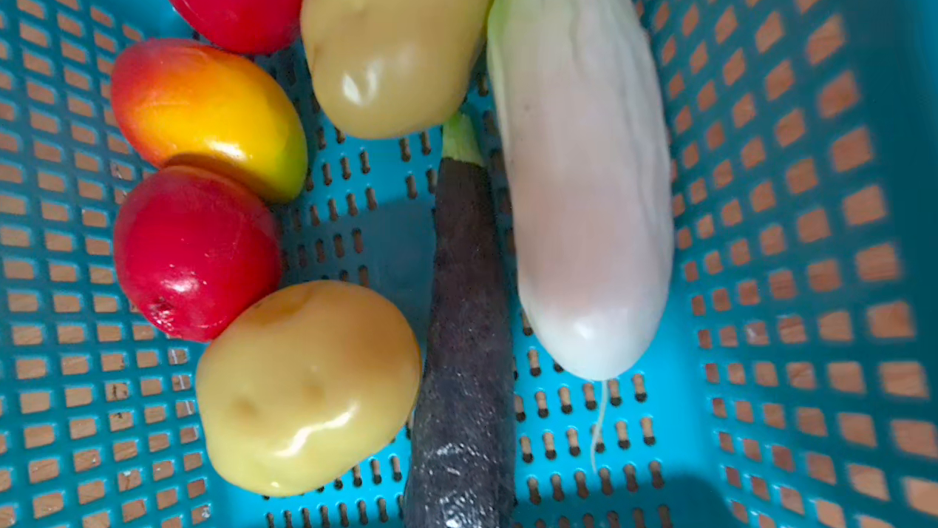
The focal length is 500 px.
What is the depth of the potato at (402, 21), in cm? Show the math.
Physical size ~ 6.1 cm
Edge pixels: (301, 21), (484, 21)
Apparent size = 484 - 301 = 183 px
Depth = focal length * physical size / apparent size = 500 * 6.1 / 183 = 16.7 cm
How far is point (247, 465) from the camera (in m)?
0.17
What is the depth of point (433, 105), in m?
0.17
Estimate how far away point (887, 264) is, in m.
0.09
